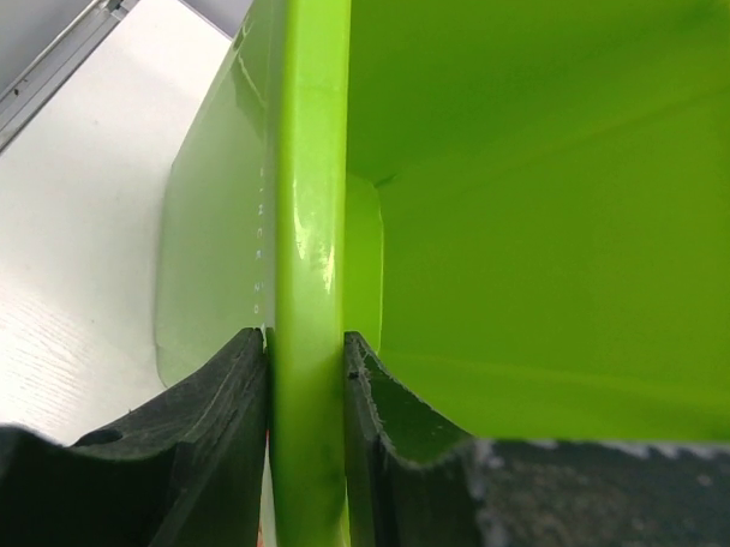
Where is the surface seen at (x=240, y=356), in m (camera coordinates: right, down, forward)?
(-0.028, 0.019, 0.115)

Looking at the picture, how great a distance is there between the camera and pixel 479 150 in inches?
15.86

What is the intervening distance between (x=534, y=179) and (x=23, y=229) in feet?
1.38

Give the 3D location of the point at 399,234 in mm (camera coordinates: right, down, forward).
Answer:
(28, -33, 451)

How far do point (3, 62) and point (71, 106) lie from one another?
0.07 metres

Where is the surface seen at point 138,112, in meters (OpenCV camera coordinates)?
(-0.232, -0.166, 0.515)

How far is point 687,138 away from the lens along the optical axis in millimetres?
314

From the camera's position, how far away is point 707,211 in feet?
0.99

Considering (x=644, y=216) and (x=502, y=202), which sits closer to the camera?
(x=644, y=216)

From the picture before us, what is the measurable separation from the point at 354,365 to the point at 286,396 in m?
0.02

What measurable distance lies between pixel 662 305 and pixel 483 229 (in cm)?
13.2

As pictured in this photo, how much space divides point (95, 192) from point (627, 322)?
449 millimetres

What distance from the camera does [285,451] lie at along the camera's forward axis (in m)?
0.12

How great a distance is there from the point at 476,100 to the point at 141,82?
358 millimetres

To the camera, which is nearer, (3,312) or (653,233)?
(653,233)

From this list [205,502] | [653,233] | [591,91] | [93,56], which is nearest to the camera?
[205,502]

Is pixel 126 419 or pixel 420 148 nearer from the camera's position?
pixel 126 419

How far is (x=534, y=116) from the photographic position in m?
0.37

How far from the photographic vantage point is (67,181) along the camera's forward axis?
1.507 ft

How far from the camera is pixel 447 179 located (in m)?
0.42

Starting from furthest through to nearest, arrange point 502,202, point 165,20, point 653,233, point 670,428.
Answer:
1. point 165,20
2. point 502,202
3. point 653,233
4. point 670,428

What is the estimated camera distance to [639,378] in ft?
1.02

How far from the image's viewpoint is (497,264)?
1.275ft
